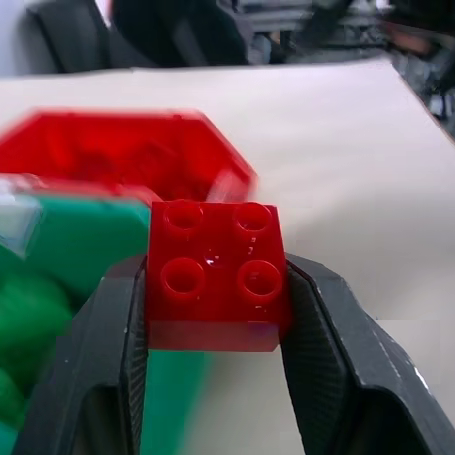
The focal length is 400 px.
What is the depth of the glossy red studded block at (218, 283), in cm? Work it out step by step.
Real size ≈ 3.7 cm
Edges: (217, 350), (220, 202)
Size in the image = √((220 - 217)² + (350 - 202)²) = 148 px
Distance from the camera = focal length · real size / size in the image = 400 · 3.7 / 148 = 10.0 cm
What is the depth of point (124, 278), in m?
0.081
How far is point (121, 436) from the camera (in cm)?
6.4
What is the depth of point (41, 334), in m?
0.192
